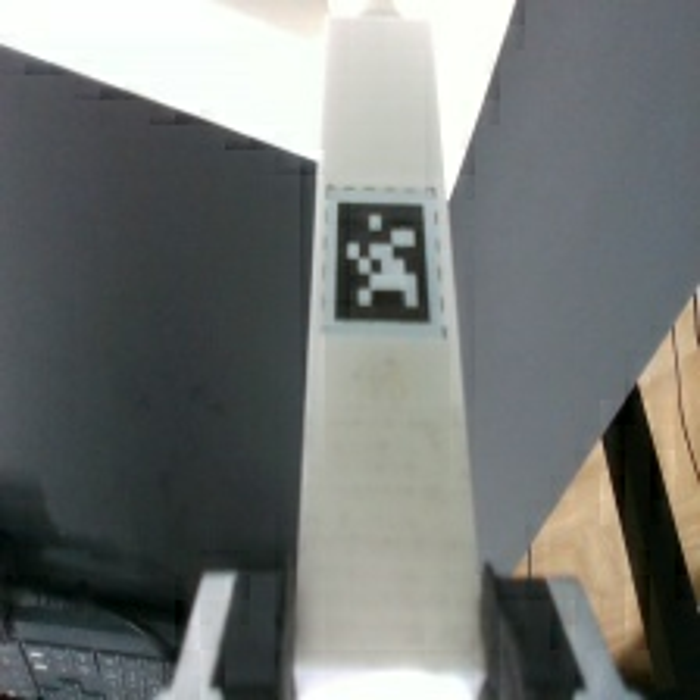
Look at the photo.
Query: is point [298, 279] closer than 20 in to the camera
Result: yes
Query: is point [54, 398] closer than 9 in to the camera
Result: no
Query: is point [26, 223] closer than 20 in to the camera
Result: yes
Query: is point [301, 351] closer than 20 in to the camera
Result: yes
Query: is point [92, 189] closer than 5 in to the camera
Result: no
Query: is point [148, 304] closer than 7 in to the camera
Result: no
